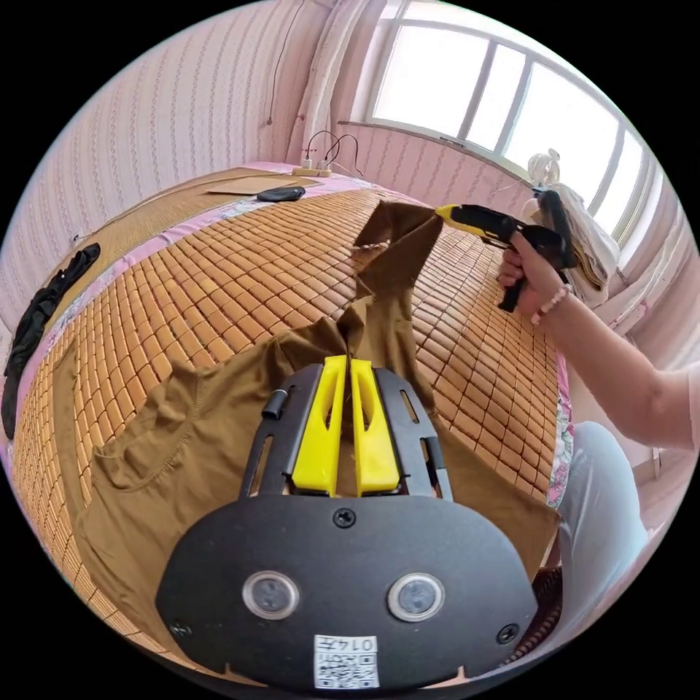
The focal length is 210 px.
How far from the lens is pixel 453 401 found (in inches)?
9.79

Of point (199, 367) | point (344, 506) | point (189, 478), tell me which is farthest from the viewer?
point (199, 367)

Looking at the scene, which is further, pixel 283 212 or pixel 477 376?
pixel 283 212

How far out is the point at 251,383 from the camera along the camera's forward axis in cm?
22.1

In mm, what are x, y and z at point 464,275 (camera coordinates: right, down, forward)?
(275, -201, 442)

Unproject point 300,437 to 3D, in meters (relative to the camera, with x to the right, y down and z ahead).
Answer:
(-0.020, 0.031, 0.073)

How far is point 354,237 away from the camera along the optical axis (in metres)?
0.443

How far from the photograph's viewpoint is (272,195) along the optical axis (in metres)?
0.532

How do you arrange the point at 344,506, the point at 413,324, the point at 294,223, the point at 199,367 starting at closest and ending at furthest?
the point at 344,506
the point at 199,367
the point at 413,324
the point at 294,223

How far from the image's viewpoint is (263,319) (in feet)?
0.901

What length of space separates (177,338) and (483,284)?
2.098 ft

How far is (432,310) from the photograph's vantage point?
341 millimetres

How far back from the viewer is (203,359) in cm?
22.6

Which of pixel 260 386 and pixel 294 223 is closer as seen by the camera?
pixel 260 386

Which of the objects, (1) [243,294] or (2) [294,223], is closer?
(1) [243,294]

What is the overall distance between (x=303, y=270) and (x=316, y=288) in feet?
0.189

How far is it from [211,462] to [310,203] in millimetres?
717

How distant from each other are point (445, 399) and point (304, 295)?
0.256 metres

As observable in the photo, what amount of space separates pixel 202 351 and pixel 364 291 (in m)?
0.258

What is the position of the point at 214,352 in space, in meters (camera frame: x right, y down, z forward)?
(-0.182, -0.005, 0.234)

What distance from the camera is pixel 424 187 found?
102.8cm

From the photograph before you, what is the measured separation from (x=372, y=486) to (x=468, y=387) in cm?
25.8

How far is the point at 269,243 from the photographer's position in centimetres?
38.1
